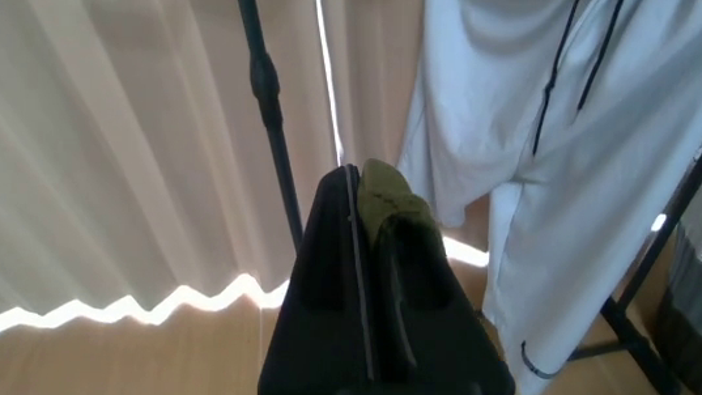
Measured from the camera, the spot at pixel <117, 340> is 122.1 centimetres away.
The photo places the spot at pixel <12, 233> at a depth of 100.4 centimetres.
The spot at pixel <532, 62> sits 56.0 centimetres from the camera.
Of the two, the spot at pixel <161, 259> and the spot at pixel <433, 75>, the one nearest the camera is the spot at pixel <433, 75>.
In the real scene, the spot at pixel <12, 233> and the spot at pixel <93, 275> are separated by 22.8 centimetres, point to point.
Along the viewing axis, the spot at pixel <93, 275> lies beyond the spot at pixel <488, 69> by 52.7 centimetres.
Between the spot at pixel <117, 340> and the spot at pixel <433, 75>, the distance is 115.1 centimetres.
